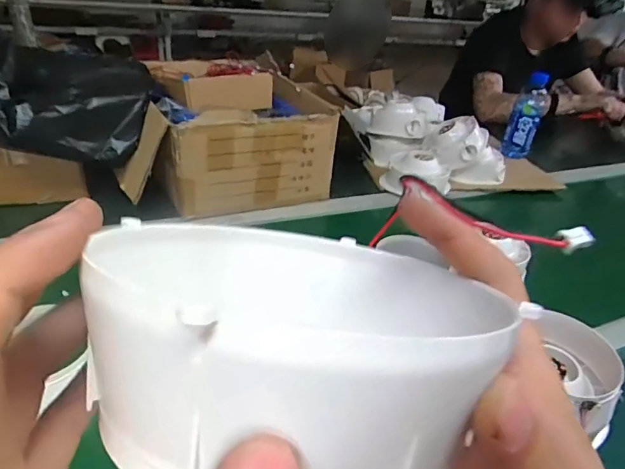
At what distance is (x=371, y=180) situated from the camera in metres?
0.977

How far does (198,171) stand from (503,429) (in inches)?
26.75

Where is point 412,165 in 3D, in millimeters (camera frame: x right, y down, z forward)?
(201, -139, 912)

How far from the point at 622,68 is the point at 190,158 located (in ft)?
6.259

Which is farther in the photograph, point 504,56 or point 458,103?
point 458,103

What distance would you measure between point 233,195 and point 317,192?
167 millimetres

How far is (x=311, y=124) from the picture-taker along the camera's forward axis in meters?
0.775

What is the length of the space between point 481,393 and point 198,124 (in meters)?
0.654

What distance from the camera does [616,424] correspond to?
1.625ft

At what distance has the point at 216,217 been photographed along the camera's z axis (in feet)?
2.494

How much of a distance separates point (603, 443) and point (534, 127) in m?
0.832

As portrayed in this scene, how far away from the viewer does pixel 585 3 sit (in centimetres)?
131.1

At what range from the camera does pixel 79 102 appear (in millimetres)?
646

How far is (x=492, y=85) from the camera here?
53.90 inches

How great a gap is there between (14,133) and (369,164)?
0.644 metres

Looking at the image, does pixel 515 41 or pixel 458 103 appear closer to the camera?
pixel 515 41

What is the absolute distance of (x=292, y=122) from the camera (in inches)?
30.05

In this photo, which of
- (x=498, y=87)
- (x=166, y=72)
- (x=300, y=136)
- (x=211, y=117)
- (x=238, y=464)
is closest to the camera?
(x=238, y=464)

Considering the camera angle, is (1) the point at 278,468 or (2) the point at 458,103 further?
(2) the point at 458,103

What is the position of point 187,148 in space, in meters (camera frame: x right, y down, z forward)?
(-0.193, -0.133, 0.702)

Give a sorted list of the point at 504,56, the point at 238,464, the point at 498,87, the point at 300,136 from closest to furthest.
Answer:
the point at 238,464, the point at 300,136, the point at 498,87, the point at 504,56

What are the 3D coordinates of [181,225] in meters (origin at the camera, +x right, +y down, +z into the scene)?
(-0.053, -0.003, 0.183)

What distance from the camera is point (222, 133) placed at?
2.312 ft
